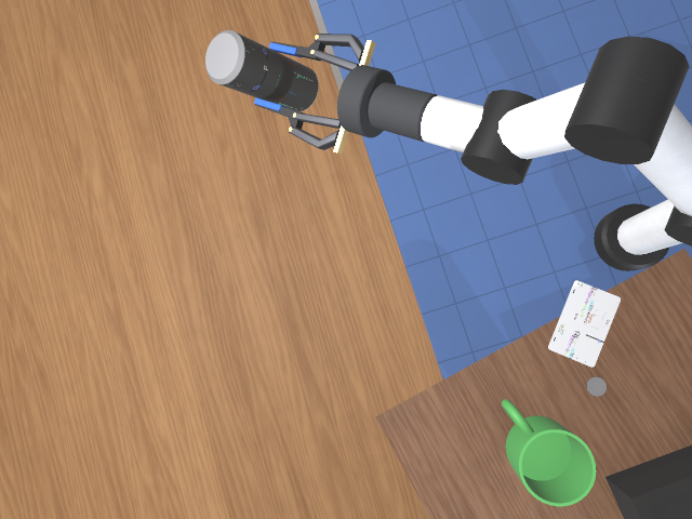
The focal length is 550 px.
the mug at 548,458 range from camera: 62 cm
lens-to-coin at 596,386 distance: 62 cm
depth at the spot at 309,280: 145 cm
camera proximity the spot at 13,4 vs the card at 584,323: the card at 584,323
